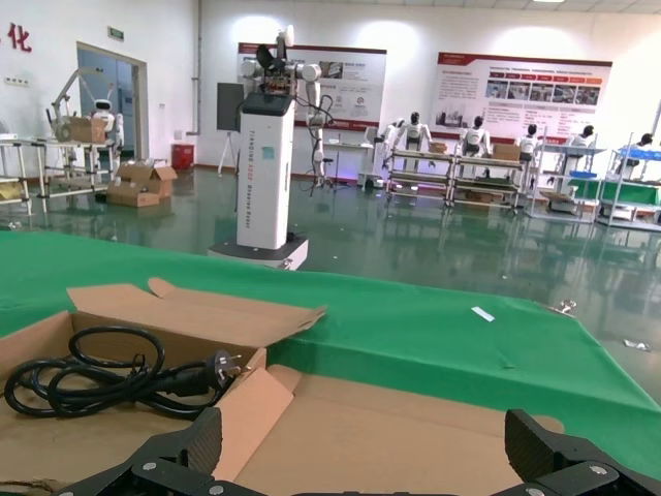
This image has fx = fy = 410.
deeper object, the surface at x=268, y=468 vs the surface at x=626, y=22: the surface at x=626, y=22
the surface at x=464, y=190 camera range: 6.0 meters
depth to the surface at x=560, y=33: 5.7 meters
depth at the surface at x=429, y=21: 6.0 meters
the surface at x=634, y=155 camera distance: 5.0 meters
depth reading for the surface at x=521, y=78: 5.9 meters
